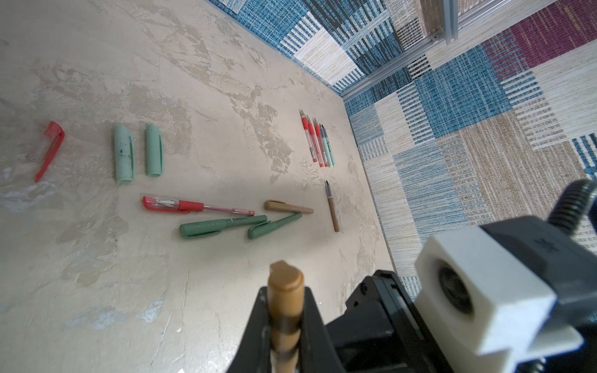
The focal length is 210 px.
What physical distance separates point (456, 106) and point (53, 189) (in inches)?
36.80

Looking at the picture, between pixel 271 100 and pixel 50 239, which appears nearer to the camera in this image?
pixel 50 239

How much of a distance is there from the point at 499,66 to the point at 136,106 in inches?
36.11

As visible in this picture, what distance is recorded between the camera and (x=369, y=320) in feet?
0.411

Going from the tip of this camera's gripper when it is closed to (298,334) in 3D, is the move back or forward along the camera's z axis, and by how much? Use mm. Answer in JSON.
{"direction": "back", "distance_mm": 27}

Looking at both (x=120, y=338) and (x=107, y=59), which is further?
(x=107, y=59)

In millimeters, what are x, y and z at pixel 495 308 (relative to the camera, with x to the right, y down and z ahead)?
(64, 37, 64)

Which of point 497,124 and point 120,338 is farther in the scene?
point 497,124

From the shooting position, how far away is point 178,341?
0.703 feet

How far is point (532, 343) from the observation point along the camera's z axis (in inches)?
2.77

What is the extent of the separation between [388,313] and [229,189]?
0.811ft

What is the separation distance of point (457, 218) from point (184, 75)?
0.837m

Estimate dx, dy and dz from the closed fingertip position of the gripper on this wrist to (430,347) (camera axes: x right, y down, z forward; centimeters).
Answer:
(8.2, 3.7, 2.3)

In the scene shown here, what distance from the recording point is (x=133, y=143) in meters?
0.236

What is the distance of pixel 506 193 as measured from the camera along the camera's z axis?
1.987 feet

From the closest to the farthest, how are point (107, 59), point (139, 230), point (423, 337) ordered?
point (423, 337)
point (139, 230)
point (107, 59)

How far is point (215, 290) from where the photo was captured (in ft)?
0.842

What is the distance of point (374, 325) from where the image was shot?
0.123 meters

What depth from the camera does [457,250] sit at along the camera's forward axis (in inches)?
3.12

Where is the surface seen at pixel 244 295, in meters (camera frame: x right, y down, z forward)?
(-0.057, 0.146, 0.283)

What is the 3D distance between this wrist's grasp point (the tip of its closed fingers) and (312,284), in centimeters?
33.0

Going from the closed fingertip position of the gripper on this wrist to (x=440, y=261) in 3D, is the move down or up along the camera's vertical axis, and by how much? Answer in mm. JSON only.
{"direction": "up", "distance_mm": 19}

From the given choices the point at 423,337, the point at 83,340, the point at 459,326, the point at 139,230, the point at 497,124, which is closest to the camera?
the point at 459,326

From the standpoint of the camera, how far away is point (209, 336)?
9.33 inches

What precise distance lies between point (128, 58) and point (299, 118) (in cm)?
36.3

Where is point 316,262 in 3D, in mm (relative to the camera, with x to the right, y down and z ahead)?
(60, 155, 422)

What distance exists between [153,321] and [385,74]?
3.099 ft
